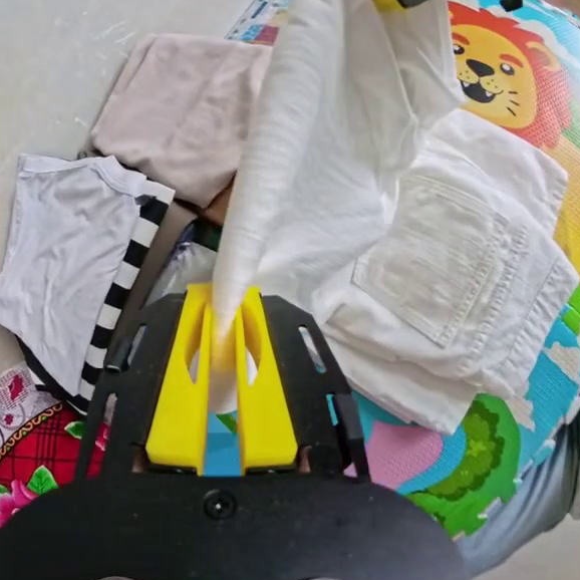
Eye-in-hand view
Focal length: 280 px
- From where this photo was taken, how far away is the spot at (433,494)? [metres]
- Roughly 0.399 metres from the viewpoint.
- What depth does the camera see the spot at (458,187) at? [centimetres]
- Looks like 37.3 centimetres.
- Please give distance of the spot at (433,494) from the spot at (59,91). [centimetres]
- Approximately 119.6 centimetres.
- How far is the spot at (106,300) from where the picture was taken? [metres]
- Roughly 0.427 metres from the viewpoint.
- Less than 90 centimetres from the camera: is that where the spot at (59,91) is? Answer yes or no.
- yes
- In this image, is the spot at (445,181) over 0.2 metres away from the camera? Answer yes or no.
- yes
